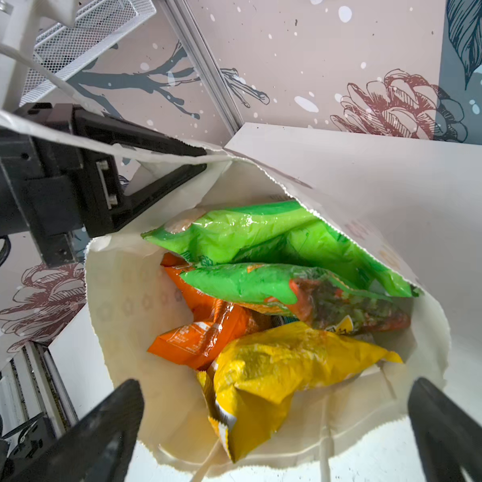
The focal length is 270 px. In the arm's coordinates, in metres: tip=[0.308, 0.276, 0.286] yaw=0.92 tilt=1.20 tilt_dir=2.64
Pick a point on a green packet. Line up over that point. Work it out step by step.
Green packet: pixel (286, 290)
Where the gripper would land: (369, 456)
Error right in the picture: about -0.003 m
Error up in the picture: about 0.050 m
Picture right, in the arm's axes = (cos(yaw), sin(yaw)) = (cos(0.92), sin(0.92)) = (0.606, 0.796)
Picture up, in the arm's axes = (-sin(yaw), cos(yaw)) = (-0.796, 0.606)
Move = error right * picture right + error up * picture up = -0.003 * (0.606, 0.796) + 0.050 * (-0.796, 0.606) = (-0.042, 0.028) m
Goal = tip + move = (0.308, 0.276) + (-0.042, 0.028) = (0.266, 0.304) m
Length of the move = sqrt((-0.042)^2 + 0.028^2) = 0.050 m
Already lined up (within 0.02 m)? 0.050 >= 0.02, so no
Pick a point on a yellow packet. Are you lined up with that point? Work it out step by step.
Yellow packet: pixel (281, 360)
Where the gripper would land: (369, 456)
Error right in the picture: about -0.015 m
Error up in the picture: about 0.026 m
Picture right, in the arm's axes = (cos(yaw), sin(yaw)) = (cos(0.92), sin(0.92)) = (0.606, 0.796)
Picture up, in the arm's axes = (-sin(yaw), cos(yaw)) = (-0.796, 0.606)
Move = error right * picture right + error up * picture up = -0.015 * (0.606, 0.796) + 0.026 * (-0.796, 0.606) = (-0.030, 0.004) m
Goal = tip + move = (0.308, 0.276) + (-0.030, 0.004) = (0.278, 0.280) m
Length of the move = sqrt((-0.030)^2 + 0.004^2) = 0.030 m
Lined up (within 0.02 m)? 0.030 >= 0.02, so no
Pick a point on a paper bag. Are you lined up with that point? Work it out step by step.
Paper bag: pixel (126, 315)
Where the gripper would land: (369, 456)
Error right in the picture: about -0.142 m
Error up in the picture: about 0.069 m
Picture right, in the arm's axes = (cos(yaw), sin(yaw)) = (cos(0.92), sin(0.92)) = (0.606, 0.796)
Picture up, in the arm's axes = (-sin(yaw), cos(yaw)) = (-0.796, 0.606)
Move = error right * picture right + error up * picture up = -0.142 * (0.606, 0.796) + 0.069 * (-0.796, 0.606) = (-0.141, -0.071) m
Goal = tip + move = (0.308, 0.276) + (-0.141, -0.071) = (0.167, 0.205) m
Length of the move = sqrt((-0.141)^2 + (-0.071)^2) = 0.158 m
Lined up (within 0.02 m)? 0.158 >= 0.02, so no
